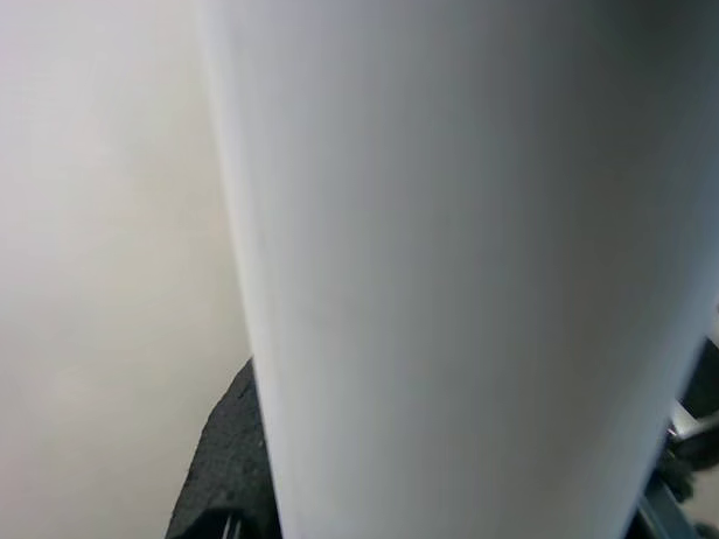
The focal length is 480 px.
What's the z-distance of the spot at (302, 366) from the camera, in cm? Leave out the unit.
6.6

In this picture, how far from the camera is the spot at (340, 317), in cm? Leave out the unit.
6.0

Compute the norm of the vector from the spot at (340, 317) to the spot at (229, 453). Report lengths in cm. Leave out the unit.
2.3

